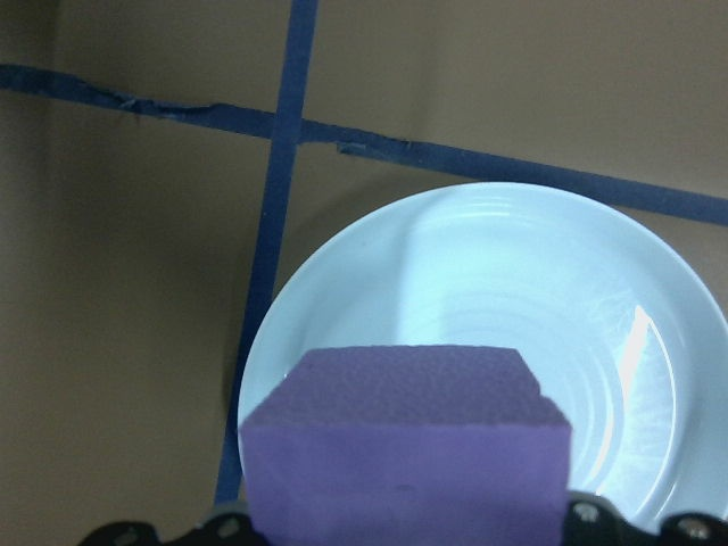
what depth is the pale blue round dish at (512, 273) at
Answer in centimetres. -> Approximately 21.0 centimetres.
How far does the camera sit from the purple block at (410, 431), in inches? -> I'd say 4.1 inches.
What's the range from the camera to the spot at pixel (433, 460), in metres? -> The spot at pixel (433, 460) sits about 0.104 metres away.
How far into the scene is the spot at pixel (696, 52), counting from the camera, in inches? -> Its depth is about 7.7 inches.
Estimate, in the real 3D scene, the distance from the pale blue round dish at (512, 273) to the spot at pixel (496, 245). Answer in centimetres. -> Somewhere around 1.3 centimetres.
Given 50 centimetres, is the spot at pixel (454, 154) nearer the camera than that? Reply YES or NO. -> YES
